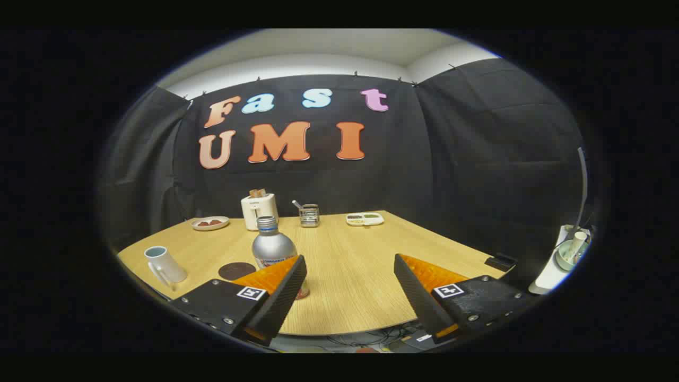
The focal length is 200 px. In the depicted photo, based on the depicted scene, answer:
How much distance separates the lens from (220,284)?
0.212 feet

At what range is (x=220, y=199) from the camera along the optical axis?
3.089 ft

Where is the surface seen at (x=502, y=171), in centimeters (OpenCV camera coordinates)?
(66.8, -16.1, 60.9)

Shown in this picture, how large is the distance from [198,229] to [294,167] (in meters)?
0.628

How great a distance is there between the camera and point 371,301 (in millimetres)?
195

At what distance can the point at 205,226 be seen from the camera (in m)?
0.538

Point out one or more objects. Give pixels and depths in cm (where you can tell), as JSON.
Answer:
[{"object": "silver bottle", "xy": [272, 245]}, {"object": "white tray", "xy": [364, 219], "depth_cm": 69.3}, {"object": "round dark coaster", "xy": [236, 270], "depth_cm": 26.2}, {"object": "white cup", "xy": [164, 264]}, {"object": "white toaster", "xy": [259, 210], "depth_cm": 57.4}, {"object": "metal holder", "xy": [309, 215], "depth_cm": 66.1}]

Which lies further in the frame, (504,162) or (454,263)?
(504,162)

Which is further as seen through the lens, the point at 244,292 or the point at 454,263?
the point at 454,263

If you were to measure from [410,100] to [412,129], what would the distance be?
0.332 meters

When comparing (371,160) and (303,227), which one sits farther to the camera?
(371,160)

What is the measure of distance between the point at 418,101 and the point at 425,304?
53.67 inches

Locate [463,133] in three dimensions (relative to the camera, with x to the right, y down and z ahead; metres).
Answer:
(0.587, -0.454, 0.765)

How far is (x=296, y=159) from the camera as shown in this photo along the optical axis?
922mm

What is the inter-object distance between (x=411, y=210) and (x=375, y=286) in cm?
82.3

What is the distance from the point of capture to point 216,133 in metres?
0.873

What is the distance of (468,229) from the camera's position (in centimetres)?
79.7

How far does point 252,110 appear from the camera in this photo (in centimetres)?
86.7
